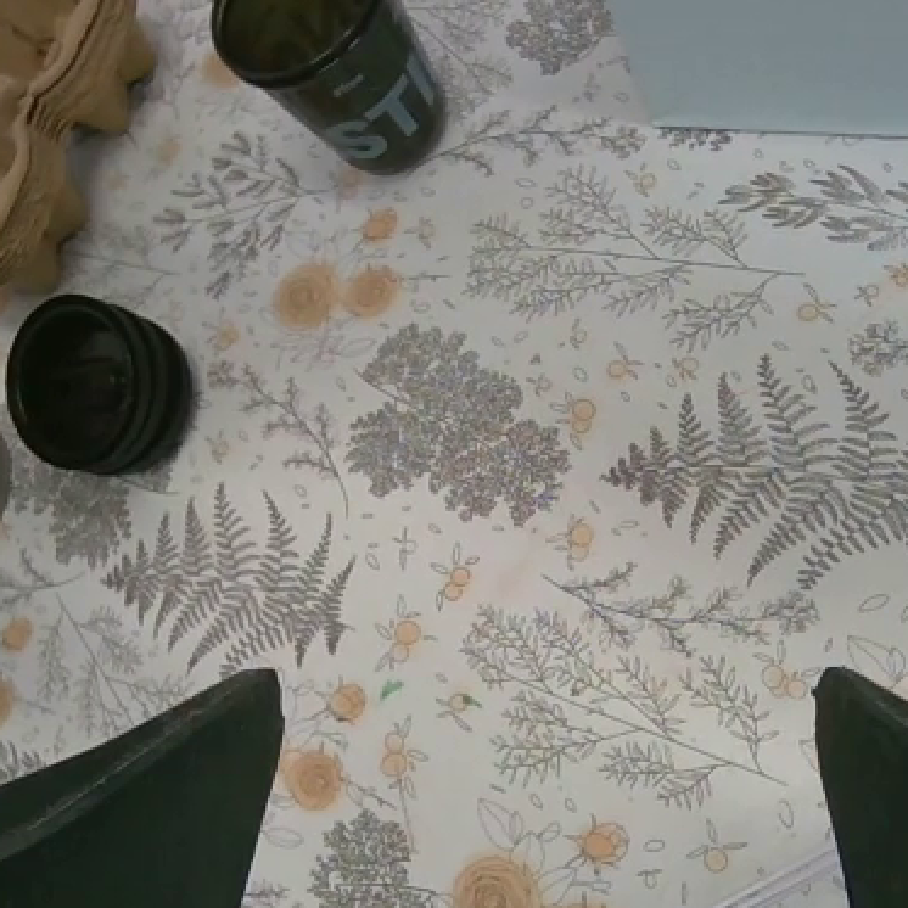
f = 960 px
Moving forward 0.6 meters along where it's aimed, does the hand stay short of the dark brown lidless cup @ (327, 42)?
nope

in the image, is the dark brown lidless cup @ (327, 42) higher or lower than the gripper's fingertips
higher

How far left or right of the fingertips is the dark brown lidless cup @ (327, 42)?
10.8 centimeters left

